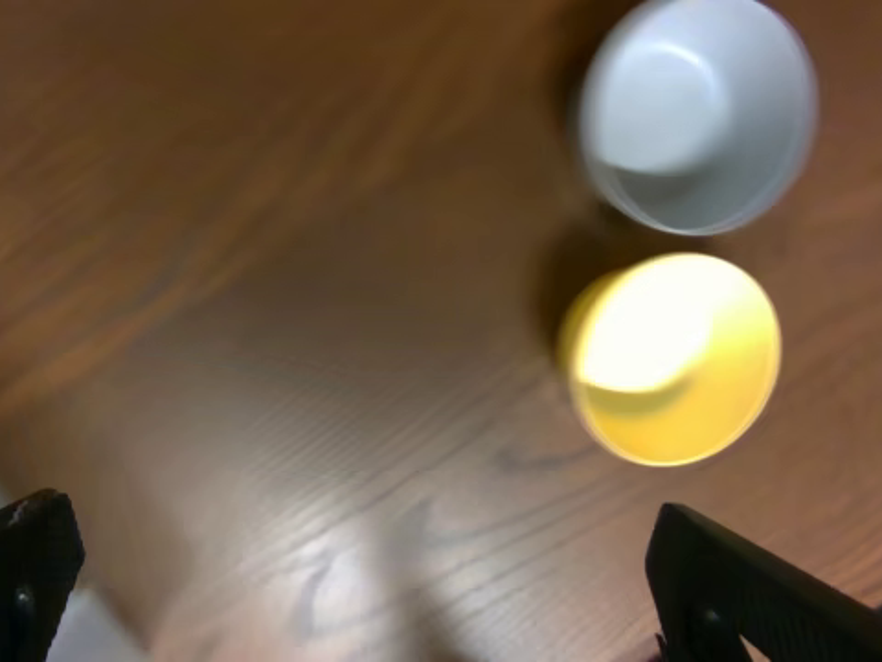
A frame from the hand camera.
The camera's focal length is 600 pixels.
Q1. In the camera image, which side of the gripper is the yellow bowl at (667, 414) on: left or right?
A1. right

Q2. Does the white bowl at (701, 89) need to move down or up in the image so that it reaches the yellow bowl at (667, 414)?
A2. down

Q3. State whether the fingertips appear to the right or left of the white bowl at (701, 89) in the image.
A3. left

